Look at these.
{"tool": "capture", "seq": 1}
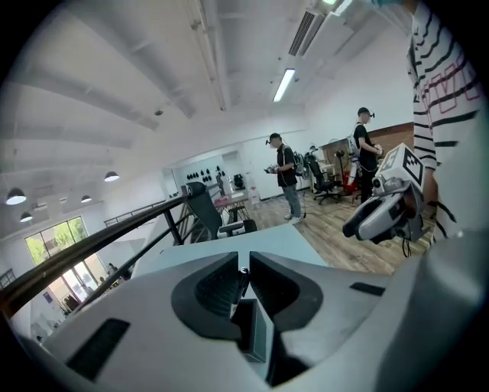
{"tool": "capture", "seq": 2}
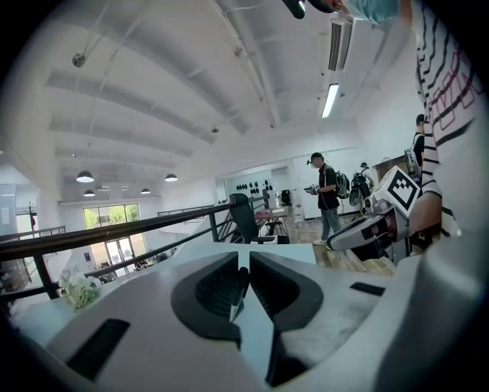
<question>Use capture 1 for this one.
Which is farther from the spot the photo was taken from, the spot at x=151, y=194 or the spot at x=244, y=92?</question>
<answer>Checking the spot at x=151, y=194 against the spot at x=244, y=92, the farther from the camera turns out to be the spot at x=151, y=194.</answer>
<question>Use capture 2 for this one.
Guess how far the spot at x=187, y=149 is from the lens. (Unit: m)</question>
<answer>The distance between the camera and the spot at x=187, y=149 comes out to 4.98 metres.</answer>
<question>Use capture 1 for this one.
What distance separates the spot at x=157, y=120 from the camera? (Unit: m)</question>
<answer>The range from the camera to the spot at x=157, y=120 is 3.17 metres.</answer>
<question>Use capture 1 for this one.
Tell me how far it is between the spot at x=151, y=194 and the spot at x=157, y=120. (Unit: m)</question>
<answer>Taking depth into account, the spot at x=151, y=194 and the spot at x=157, y=120 are 2.93 metres apart.</answer>
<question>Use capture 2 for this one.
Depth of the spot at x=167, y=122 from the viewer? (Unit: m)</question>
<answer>The image puts the spot at x=167, y=122 at a depth of 2.77 metres.</answer>
